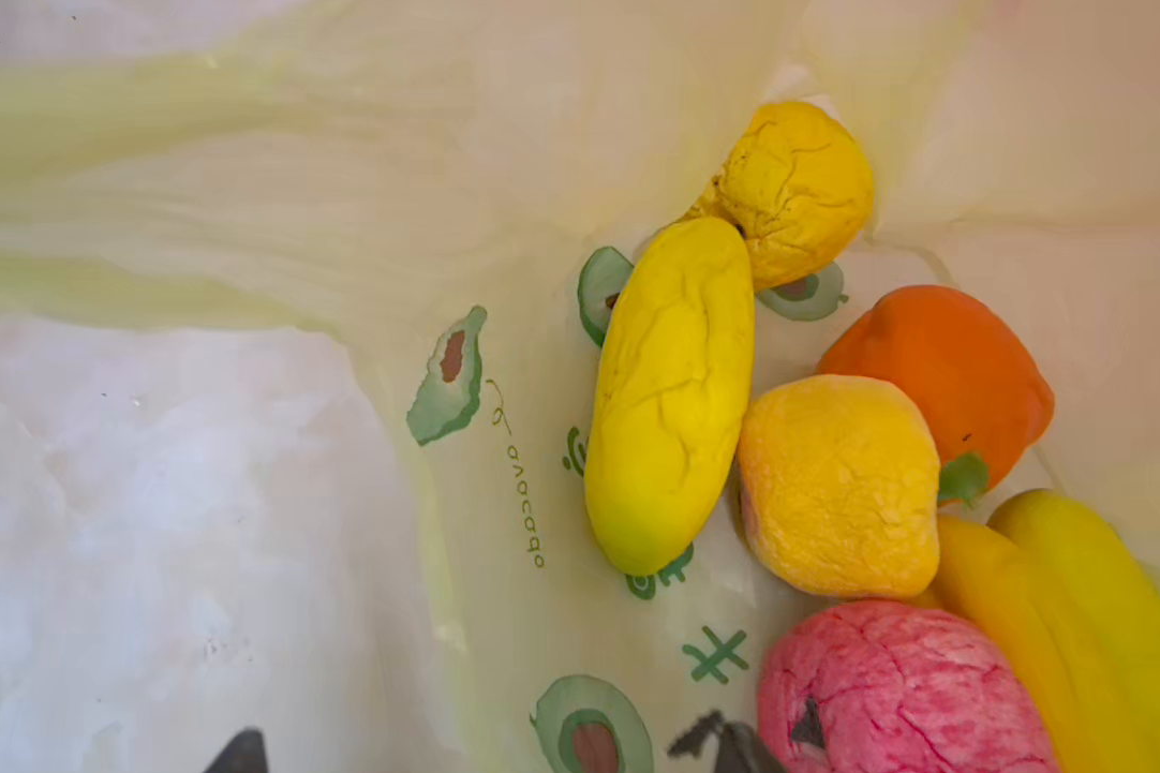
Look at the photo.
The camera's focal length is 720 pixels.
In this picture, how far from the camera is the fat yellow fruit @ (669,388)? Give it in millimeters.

228 millimeters

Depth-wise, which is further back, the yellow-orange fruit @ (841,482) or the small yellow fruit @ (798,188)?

The small yellow fruit

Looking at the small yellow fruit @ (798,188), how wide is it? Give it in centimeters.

5.5 centimeters

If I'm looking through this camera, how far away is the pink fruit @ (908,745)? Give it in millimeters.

177 millimeters

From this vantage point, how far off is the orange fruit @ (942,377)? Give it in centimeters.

24.4 centimeters

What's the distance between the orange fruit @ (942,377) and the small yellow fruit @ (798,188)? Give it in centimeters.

7.8 centimeters

